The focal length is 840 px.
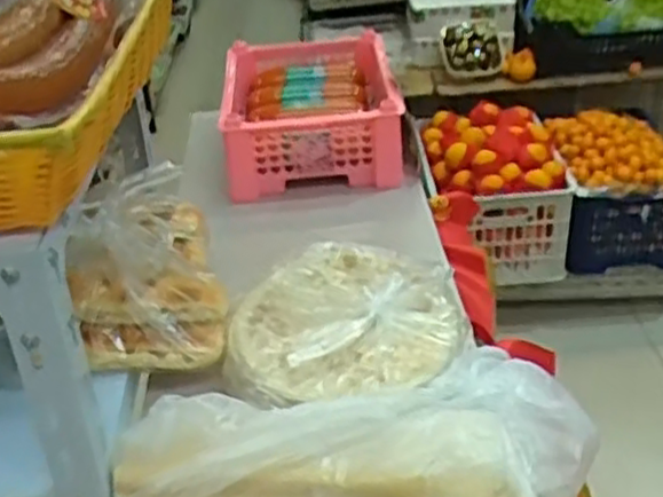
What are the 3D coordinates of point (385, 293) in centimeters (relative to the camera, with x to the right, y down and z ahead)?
(4.5, 3.8, 70.1)

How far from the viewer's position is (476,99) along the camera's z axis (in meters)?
2.086

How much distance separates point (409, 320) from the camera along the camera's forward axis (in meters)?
0.691

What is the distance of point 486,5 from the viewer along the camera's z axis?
1971 mm

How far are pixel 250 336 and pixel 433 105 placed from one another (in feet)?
4.801

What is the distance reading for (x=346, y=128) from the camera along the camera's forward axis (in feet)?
3.034

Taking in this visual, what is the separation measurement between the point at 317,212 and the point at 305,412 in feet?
1.285

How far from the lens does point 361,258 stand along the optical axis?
767 mm

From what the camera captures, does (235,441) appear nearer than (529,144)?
Yes

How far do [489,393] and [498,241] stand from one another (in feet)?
4.365

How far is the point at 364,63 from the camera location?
1066 mm

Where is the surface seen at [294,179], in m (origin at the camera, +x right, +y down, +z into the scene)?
(-0.042, -0.080, 0.964)

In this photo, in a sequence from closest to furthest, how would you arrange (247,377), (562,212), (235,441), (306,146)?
1. (235,441)
2. (247,377)
3. (306,146)
4. (562,212)

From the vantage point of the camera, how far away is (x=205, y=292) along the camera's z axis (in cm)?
71.8

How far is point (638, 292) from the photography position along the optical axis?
2187 millimetres

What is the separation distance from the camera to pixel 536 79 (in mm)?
2065

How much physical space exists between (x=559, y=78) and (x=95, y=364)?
1.707 meters

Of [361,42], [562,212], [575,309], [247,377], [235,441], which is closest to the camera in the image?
[235,441]

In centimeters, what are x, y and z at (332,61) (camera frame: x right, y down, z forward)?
(0.1, -24.0, 107.8)

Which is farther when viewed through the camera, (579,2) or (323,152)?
(579,2)

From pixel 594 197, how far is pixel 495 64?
0.393 meters

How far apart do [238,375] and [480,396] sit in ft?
0.636

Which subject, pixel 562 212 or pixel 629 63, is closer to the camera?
pixel 562 212
